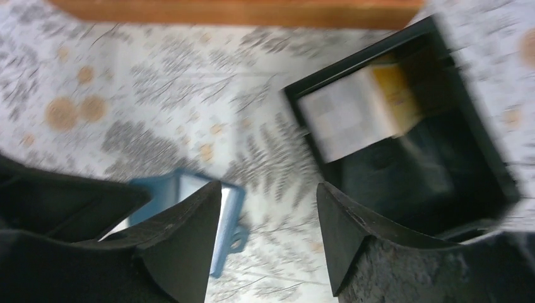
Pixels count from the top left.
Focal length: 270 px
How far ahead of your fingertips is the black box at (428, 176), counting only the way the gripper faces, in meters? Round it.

about 0.07 m

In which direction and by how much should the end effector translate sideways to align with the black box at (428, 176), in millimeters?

153 mm to the right

